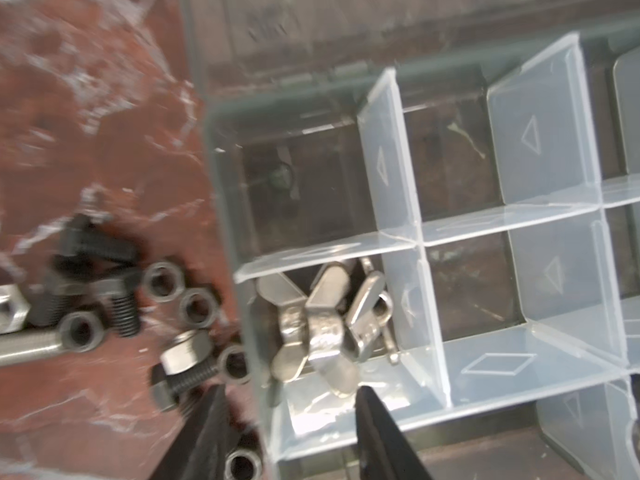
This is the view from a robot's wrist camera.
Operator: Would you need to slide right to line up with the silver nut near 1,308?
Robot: no
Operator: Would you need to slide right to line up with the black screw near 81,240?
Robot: no
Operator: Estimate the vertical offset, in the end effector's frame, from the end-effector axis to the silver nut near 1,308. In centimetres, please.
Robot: 2.3 cm down
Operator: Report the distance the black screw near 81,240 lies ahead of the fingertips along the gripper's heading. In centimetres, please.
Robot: 7.7 cm
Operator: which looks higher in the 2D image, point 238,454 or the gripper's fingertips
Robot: the gripper's fingertips
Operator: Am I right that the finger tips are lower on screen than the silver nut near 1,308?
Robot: yes
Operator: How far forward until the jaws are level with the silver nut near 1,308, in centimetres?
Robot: 7.1 cm
